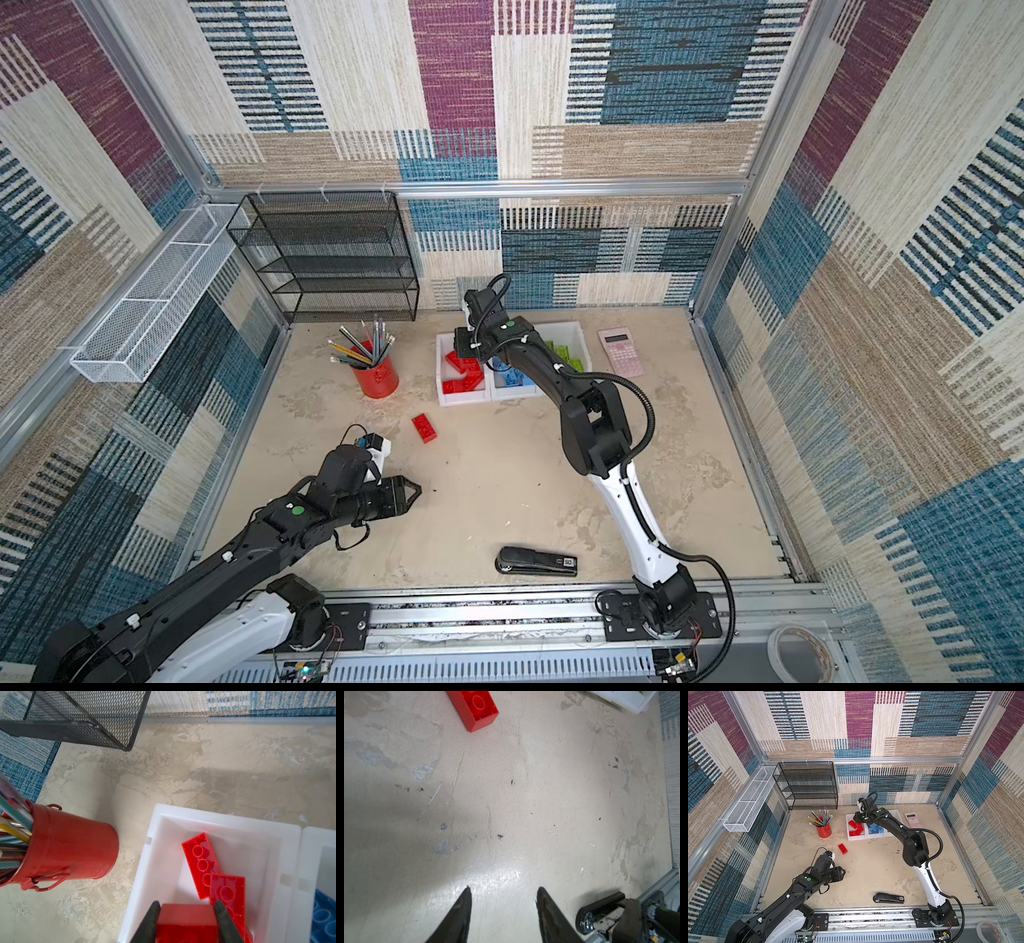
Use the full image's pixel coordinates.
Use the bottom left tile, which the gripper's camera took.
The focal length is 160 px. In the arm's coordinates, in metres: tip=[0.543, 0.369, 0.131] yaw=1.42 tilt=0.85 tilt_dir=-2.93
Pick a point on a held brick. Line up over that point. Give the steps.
Held brick: pixel (187, 928)
Spot straight below the gripper: (184, 914)
Offset right in the image ≈ 0.010 m
Offset up in the image ≈ 0.000 m
Image right, in the arm's axes = (cos(yaw), sin(yaw)) = (cos(1.42), sin(1.42)) = (0.150, 0.989)
Image up, in the arm's axes = (-sin(yaw), cos(yaw)) = (-0.989, 0.150)
Move = offset right × image right + offset up × image up = 0.010 × (0.150, 0.989) + 0.000 × (-0.989, 0.150) = (0.002, 0.010) m
Target = tip + move = (0.543, 0.369) + (0.002, 0.010) = (0.545, 0.379) m
Length of the move = √(0.002² + 0.010²) = 0.010 m
Lined up before moving (within 0.02 m)? 0.010 < 0.02, so yes
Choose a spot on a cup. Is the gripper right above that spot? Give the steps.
Cup: pixel (68, 842)
Spot straight below the gripper: (184, 914)
Offset right in the image ≈ -0.163 m
Offset up in the image ≈ 0.060 m
Image right, in the arm's axes = (cos(yaw), sin(yaw)) = (cos(1.42), sin(1.42)) = (0.150, 0.989)
Image up, in the arm's axes = (-sin(yaw), cos(yaw)) = (-0.989, 0.150)
Move = offset right × image right + offset up × image up = -0.163 × (0.150, 0.989) + 0.060 × (-0.989, 0.150) = (-0.084, -0.152) m
Target = tip + move = (0.543, 0.369) + (-0.084, -0.152) = (0.459, 0.217) m
Length of the move = √((-0.084)² + (-0.152)²) = 0.174 m
Lined up (within 0.02 m)? 0.174 ≥ 0.02, so no
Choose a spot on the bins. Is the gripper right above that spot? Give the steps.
Bins: pixel (218, 820)
Spot straight below the gripper: (184, 914)
Offset right in the image ≈ 0.022 m
Offset up in the image ≈ 0.061 m
Image right, in the arm's axes = (cos(yaw), sin(yaw)) = (cos(1.42), sin(1.42)) = (0.150, 0.989)
Image up, in the arm's axes = (-sin(yaw), cos(yaw)) = (-0.989, 0.150)
Move = offset right × image right + offset up × image up = 0.022 × (0.150, 0.989) + 0.061 × (-0.989, 0.150) = (-0.057, 0.031) m
Target = tip + move = (0.543, 0.369) + (-0.057, 0.031) = (0.486, 0.400) m
Length of the move = √((-0.057)² + 0.031²) = 0.065 m
Lined up (within 0.02 m)? 0.065 ≥ 0.02, so no
